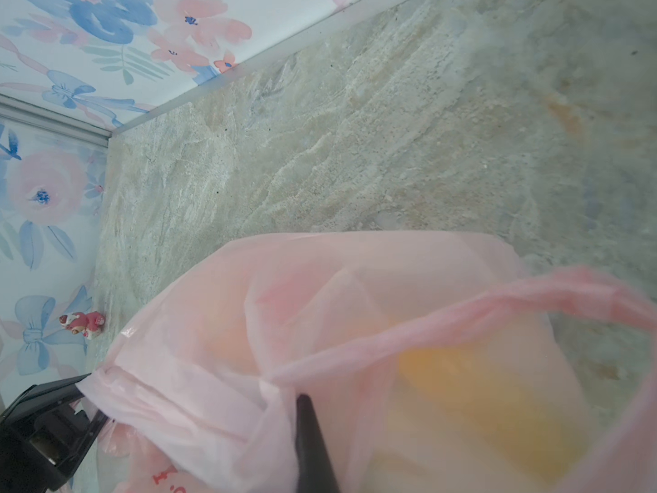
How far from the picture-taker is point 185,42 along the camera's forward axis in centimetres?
33.5

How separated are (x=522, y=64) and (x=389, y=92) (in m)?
0.08

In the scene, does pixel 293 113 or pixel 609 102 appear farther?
pixel 293 113

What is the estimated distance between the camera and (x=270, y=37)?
1.060 feet

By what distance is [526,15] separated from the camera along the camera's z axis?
19.3cm

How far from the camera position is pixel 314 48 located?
0.28 metres

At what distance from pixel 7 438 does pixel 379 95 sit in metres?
0.37

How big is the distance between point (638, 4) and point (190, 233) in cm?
40.1

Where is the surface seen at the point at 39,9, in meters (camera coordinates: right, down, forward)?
(-0.314, -0.242, 0.289)

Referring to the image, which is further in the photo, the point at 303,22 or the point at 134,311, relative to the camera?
the point at 134,311

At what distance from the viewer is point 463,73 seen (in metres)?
0.21

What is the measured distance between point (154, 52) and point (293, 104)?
0.22 metres

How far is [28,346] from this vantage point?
0.53 meters

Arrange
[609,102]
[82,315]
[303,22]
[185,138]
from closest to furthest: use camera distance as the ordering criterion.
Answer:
[609,102] → [303,22] → [185,138] → [82,315]

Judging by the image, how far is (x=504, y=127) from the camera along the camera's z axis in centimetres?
19.5

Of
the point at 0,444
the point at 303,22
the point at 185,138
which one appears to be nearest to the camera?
the point at 0,444

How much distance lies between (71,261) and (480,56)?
2.481 feet

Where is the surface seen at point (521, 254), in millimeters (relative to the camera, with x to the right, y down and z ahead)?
(107, 4, 187)

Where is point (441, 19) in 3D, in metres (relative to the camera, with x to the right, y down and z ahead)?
(0.077, -0.148, 0.220)

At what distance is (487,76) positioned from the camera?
0.20m

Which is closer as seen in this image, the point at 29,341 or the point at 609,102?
the point at 609,102

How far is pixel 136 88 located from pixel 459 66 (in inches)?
18.13

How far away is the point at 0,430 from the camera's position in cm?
19.8
